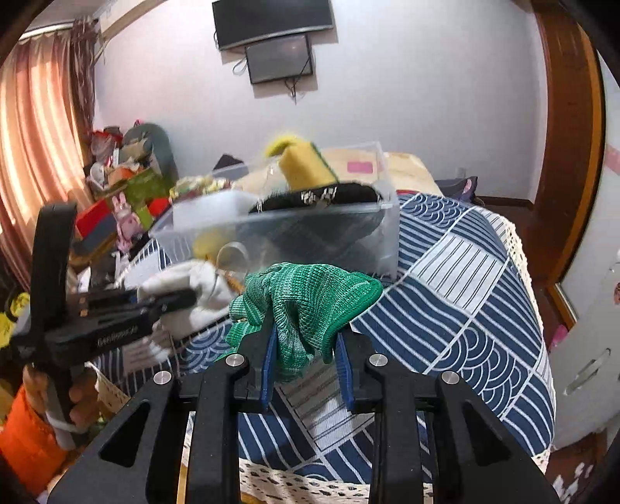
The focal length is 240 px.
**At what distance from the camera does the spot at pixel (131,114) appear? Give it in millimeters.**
Approx. 1318 mm

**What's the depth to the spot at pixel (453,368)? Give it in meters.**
Approx. 0.13 m

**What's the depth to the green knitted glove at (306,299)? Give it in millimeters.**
Approx. 104 mm

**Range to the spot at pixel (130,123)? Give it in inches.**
Approx. 54 in

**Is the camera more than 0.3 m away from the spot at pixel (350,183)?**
No

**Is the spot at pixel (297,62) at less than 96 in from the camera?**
Yes

